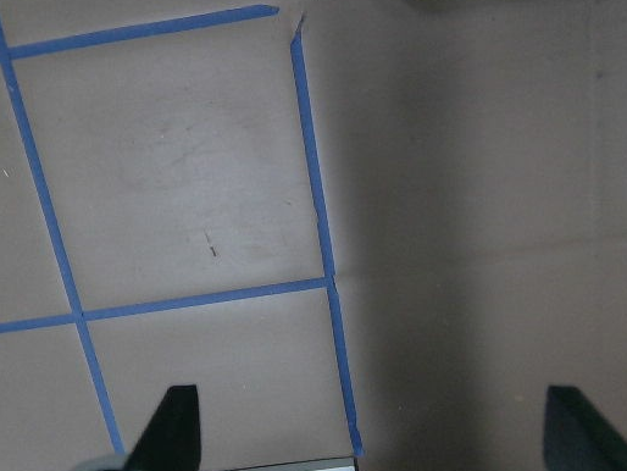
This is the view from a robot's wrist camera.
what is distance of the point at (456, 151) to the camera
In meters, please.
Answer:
about 0.479 meters
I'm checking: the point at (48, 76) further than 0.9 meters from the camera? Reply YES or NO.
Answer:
NO
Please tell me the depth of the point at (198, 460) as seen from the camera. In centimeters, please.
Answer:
about 15.1 centimeters
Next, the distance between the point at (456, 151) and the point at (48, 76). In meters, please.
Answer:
about 0.348 meters
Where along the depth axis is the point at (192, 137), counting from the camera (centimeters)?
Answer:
about 47.6 centimeters
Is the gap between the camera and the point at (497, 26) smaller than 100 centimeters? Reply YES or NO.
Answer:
YES
